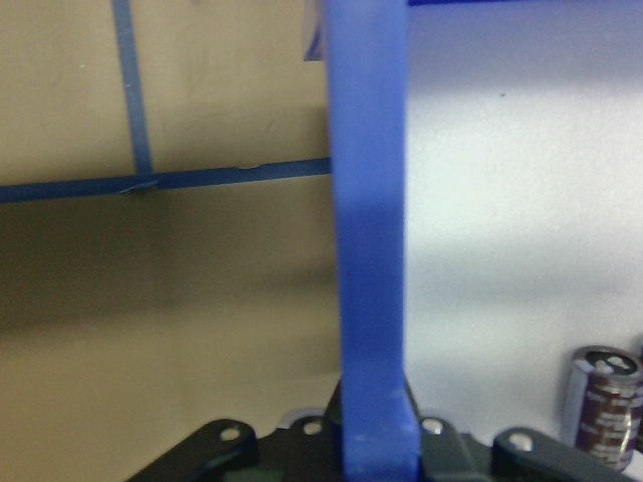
Seen from the camera, the blue wall near (x=370, y=251) lies at a depth of 7.9 cm.
The distance between the lens and the spot at (x=267, y=379) is 31.7 cm.
The distance between the lens and the spot at (x=11, y=391) is 30.0 cm.
Measured from the camera, the spot at (x=395, y=440) is 8.9 cm away.
